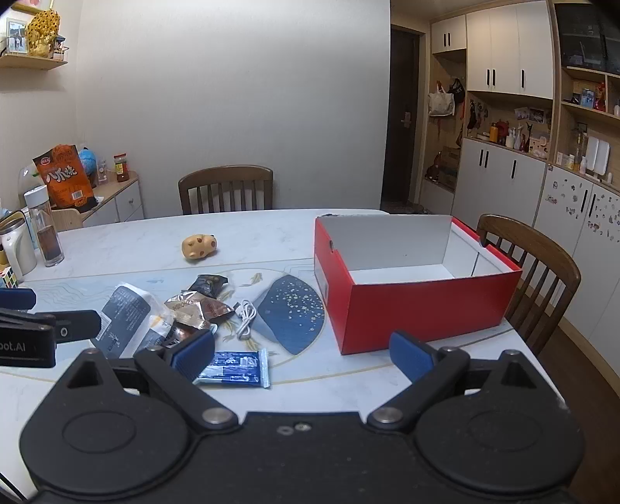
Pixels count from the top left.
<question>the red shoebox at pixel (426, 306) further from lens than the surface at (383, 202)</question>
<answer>no</answer>
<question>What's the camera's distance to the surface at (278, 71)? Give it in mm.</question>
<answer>1143 mm</answer>
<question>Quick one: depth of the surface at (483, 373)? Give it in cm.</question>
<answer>7.3 cm</answer>
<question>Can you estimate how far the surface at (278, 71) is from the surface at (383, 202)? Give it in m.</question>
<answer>2.370 m</answer>
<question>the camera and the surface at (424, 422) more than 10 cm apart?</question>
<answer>no</answer>
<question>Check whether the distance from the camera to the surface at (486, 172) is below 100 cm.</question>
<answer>no</answer>
